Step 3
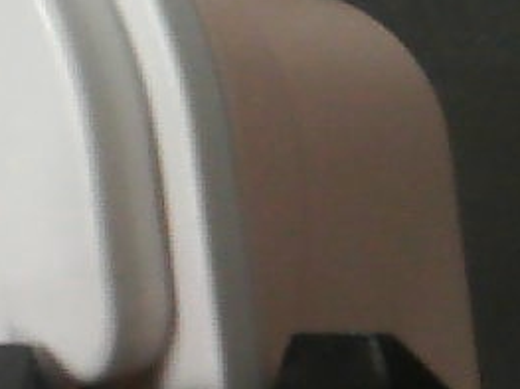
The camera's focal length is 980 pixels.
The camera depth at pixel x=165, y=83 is 108 millimetres.
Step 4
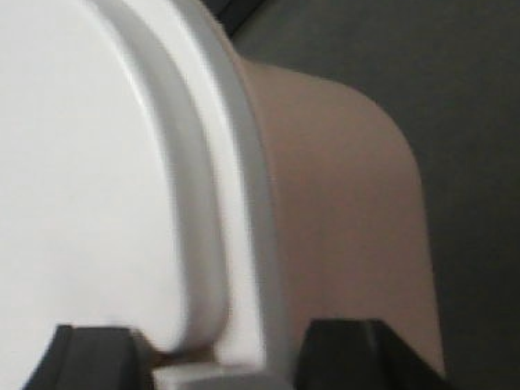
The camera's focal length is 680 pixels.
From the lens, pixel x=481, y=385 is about 431 millimetres away.
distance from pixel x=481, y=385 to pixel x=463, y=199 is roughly 139 millimetres
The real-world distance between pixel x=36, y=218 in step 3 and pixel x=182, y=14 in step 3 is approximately 28 millimetres.
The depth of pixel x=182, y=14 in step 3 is 110 millimetres.
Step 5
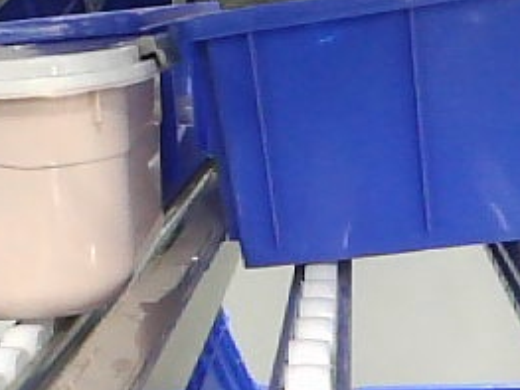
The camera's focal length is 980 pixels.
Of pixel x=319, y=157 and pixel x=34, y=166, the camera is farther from pixel x=319, y=157.
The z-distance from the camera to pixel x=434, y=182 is 630 millimetres.
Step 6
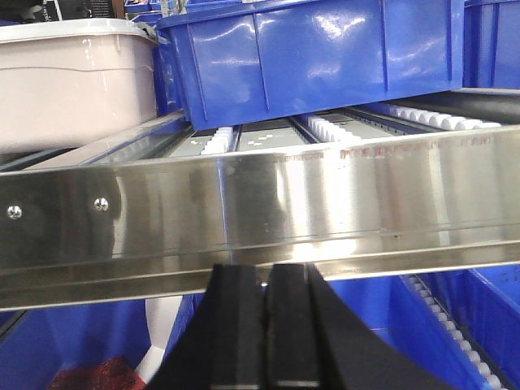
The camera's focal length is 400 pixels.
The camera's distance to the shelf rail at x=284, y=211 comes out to 270 millimetres.
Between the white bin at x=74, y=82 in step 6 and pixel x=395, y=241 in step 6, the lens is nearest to pixel x=395, y=241 in step 6.
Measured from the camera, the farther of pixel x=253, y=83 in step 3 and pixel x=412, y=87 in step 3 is pixel x=412, y=87 in step 3.
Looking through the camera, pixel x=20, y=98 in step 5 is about 509 millimetres away.
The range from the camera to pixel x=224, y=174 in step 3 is 109 millimetres.
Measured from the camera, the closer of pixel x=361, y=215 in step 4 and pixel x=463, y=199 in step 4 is pixel x=361, y=215 in step 4.
